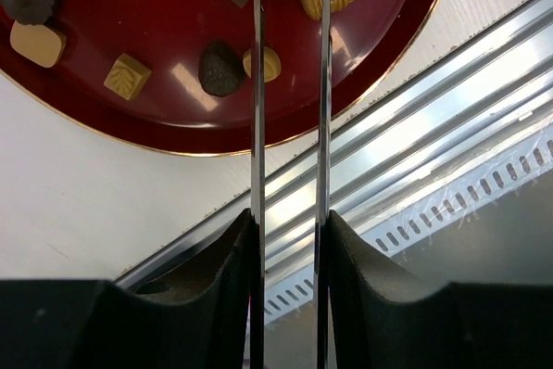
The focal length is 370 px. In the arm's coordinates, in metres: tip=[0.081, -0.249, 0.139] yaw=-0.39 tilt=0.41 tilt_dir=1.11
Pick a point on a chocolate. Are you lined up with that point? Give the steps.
Chocolate: pixel (28, 2)
Going straight down, the gripper lands at: (285, 128)
Offset right in the picture ≈ -0.144 m
Offset up in the picture ≈ 0.079 m
Picture right, in the arm's axes = (cos(yaw), sin(yaw)) = (cos(-0.39), sin(-0.39)) = (0.925, -0.380)
Picture up, in the arm's axes = (-sin(yaw), cos(yaw)) = (0.380, 0.925)
Move = offset right · picture right + offset up · picture up = -0.144 · (0.925, -0.380) + 0.079 · (0.380, 0.925) = (-0.103, 0.128) m
New position = tip + move = (0.081, -0.249) + (-0.103, 0.128) = (-0.022, -0.121) m
Length of the move = √((-0.103)² + 0.128²) = 0.164 m
Lined up (within 0.02 m)? 0.164 ≥ 0.02, so no
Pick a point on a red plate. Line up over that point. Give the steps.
Red plate: pixel (157, 11)
Going straight down, the gripper lands at: (285, 128)
Offset right in the picture ≈ -0.078 m
Offset up in the picture ≈ 0.074 m
Picture right, in the arm's axes = (cos(yaw), sin(yaw)) = (cos(-0.39), sin(-0.39)) = (0.925, -0.380)
Picture up, in the arm's axes = (-sin(yaw), cos(yaw)) = (0.380, 0.925)
Move = offset right · picture right + offset up · picture up = -0.078 · (0.925, -0.380) + 0.074 · (0.380, 0.925) = (-0.044, 0.098) m
New position = tip + move = (0.081, -0.249) + (-0.044, 0.098) = (0.037, -0.151) m
Length of the move = √((-0.044)² + 0.098²) = 0.107 m
Lined up already (within 0.02 m)? 0.107 ≥ 0.02, so no
